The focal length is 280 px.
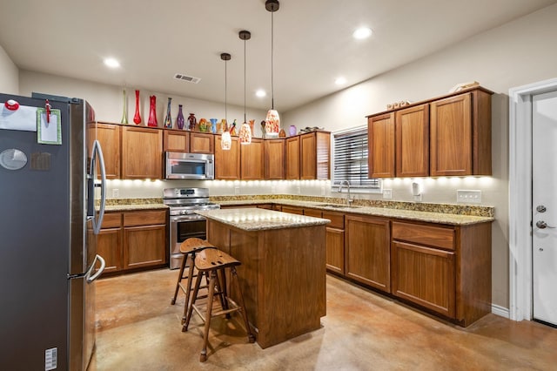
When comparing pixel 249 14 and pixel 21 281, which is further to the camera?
pixel 249 14

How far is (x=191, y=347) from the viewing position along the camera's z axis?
2.23 metres

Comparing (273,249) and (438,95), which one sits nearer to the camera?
(273,249)

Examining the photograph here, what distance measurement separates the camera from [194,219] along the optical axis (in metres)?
4.50

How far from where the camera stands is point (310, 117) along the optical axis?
544cm

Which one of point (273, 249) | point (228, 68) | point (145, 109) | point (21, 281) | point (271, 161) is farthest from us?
point (271, 161)

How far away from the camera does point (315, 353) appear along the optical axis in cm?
215

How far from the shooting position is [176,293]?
120 inches

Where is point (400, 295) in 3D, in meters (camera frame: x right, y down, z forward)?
(1.31, 1.18, 3.01)

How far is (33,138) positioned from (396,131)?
132 inches

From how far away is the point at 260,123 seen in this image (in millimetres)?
5957

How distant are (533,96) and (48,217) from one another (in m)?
3.96

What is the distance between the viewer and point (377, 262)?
3.26 metres

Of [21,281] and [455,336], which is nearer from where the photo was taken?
[21,281]

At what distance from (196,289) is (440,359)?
77.2 inches

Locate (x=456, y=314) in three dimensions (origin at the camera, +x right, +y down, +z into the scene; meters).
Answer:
(1.58, 1.15, 2.50)

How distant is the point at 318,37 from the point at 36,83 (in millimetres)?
3883

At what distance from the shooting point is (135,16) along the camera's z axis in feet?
8.68

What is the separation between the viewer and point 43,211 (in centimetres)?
160

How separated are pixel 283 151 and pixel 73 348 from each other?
445 cm

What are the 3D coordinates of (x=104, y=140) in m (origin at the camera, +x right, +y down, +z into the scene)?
(-2.54, -0.65, 4.11)

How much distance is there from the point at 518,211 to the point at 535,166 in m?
0.44

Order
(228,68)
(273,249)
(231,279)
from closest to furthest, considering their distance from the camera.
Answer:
(273,249) → (231,279) → (228,68)
